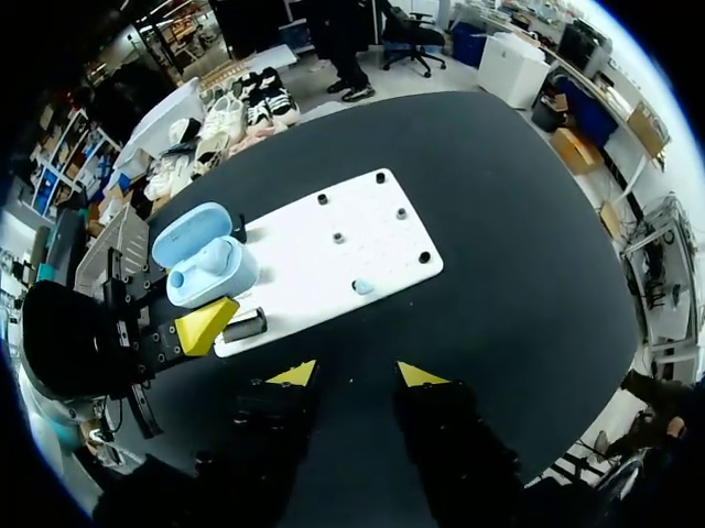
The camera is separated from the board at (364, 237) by 26.9 centimeters.
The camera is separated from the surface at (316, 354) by 24.4 centimeters.
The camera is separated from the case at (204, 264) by 9.0 centimeters.
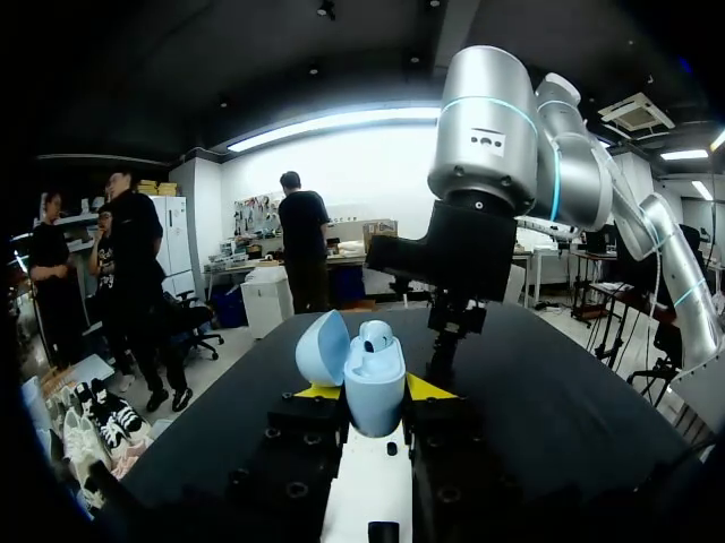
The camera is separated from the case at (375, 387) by 7.9 centimeters.
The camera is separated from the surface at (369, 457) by 19.8 centimeters.
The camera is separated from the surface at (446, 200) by 17.9 centimeters.
